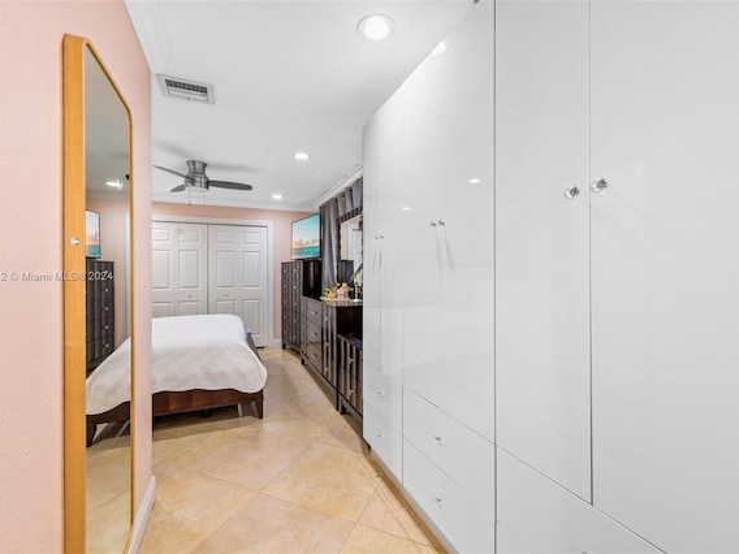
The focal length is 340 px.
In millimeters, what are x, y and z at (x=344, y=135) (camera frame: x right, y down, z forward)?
(-225, -1243, 2992)

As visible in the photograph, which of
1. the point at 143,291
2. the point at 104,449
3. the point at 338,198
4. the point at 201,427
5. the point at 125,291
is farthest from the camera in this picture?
the point at 338,198

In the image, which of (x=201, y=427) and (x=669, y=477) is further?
(x=201, y=427)

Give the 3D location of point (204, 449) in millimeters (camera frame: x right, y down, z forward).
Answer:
(-1235, 1292, 2525)

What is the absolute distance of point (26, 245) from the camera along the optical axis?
2.32ft

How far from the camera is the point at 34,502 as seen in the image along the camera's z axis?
0.73 m

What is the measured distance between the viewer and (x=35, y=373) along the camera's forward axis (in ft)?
2.45

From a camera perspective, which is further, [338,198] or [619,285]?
[338,198]

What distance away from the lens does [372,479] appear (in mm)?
2186

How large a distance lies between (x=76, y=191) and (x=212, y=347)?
223 cm

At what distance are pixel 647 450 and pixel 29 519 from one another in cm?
138

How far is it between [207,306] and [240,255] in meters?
0.97

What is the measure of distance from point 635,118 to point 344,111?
2.08 m

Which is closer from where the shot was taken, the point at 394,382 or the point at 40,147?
the point at 40,147

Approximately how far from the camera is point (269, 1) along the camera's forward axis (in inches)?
58.6

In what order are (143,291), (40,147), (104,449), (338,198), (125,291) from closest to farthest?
(40,147), (104,449), (125,291), (143,291), (338,198)

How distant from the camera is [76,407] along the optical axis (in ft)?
2.91

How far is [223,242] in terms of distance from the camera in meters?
5.57

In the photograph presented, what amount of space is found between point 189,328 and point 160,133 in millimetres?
1870

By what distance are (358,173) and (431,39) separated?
88.4 inches

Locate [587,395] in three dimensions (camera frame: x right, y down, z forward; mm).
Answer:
(594, 325, 940)

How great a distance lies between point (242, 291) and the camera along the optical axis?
5.69 meters

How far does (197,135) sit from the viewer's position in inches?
117
